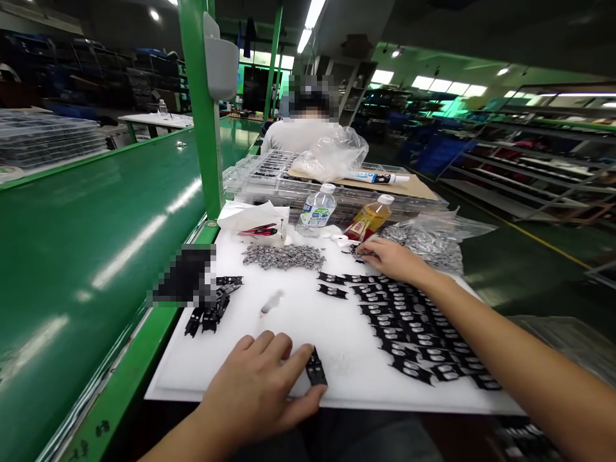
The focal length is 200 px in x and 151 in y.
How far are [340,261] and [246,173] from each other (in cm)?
40.5

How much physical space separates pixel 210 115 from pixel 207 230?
0.326m

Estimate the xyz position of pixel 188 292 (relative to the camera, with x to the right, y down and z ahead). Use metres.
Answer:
(-0.210, 0.145, 0.325)

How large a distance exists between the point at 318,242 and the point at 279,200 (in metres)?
0.196

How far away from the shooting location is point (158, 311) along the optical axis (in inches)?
11.65

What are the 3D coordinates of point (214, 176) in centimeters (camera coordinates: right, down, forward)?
(-21.5, -16.5, 43.7)

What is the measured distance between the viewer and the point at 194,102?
1.045 ft

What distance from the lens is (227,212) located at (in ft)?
1.518

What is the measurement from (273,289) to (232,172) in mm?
499

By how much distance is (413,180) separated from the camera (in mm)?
708

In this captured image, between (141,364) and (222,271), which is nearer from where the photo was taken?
(141,364)

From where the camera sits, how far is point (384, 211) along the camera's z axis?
53.7cm

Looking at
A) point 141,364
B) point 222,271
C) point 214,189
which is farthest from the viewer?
point 214,189

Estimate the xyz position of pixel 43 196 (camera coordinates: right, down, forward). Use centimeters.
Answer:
(-103.8, -18.1, 63.0)

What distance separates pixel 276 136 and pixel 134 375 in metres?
1.237

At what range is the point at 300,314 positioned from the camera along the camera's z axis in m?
0.349

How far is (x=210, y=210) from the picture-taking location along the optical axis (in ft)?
1.578

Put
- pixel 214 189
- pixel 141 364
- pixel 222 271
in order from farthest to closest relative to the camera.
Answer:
1. pixel 214 189
2. pixel 222 271
3. pixel 141 364

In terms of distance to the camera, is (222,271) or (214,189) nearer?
(222,271)

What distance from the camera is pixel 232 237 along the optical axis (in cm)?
46.7

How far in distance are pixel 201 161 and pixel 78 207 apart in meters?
0.965

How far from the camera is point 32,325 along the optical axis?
1164 millimetres
